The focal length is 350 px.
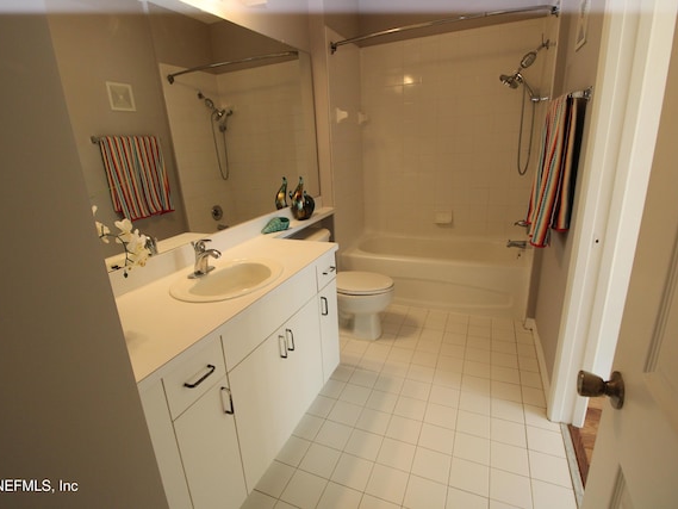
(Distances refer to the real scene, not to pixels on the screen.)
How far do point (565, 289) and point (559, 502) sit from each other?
2.74 feet

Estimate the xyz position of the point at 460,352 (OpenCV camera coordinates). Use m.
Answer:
(0.79, 0.64, 2.30)

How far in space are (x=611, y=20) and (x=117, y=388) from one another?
169 cm

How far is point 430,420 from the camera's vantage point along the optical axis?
175 cm

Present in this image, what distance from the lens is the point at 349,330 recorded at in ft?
8.48

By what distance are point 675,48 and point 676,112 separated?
0.09 m

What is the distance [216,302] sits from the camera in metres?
1.21

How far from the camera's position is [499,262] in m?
2.81

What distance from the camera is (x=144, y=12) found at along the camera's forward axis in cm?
139

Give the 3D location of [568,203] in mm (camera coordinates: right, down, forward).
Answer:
(1011, -226, 1575)

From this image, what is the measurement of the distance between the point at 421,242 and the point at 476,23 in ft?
5.95

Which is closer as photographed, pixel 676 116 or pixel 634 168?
pixel 676 116

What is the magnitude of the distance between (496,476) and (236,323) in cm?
123

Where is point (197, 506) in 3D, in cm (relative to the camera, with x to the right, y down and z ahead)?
(-43, 76, 104)

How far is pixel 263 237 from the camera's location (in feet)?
6.70

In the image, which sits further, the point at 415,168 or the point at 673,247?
the point at 415,168

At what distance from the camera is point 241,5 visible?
1.81 m

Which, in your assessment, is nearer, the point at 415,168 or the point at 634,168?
the point at 634,168

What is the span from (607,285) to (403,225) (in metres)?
2.08

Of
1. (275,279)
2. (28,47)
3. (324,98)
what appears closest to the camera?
(28,47)

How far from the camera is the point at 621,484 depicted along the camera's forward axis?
0.61 m

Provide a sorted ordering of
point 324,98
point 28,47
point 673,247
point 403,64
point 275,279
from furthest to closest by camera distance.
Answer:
point 403,64, point 324,98, point 275,279, point 673,247, point 28,47

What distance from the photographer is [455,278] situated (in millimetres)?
2725
